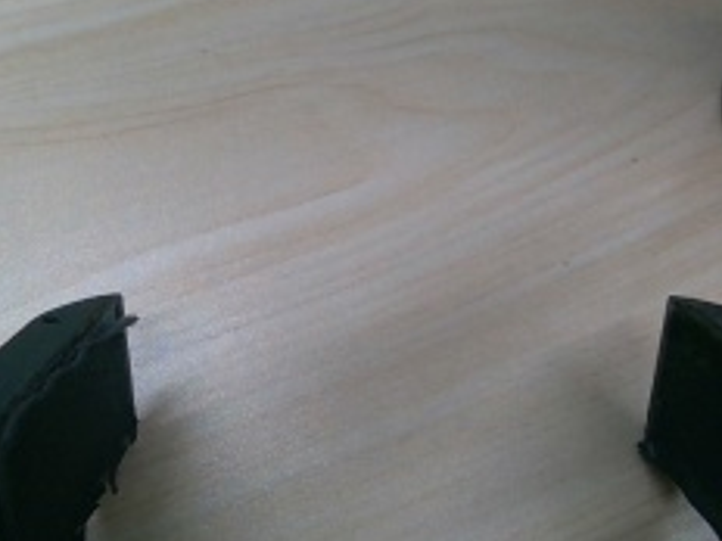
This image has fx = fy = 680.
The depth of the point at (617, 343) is 11.1 cm.
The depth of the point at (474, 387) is 10.6 cm.
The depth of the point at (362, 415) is 10.3 cm.
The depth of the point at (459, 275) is 11.7 cm.
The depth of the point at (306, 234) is 12.0 cm.
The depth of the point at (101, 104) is 13.5 cm.
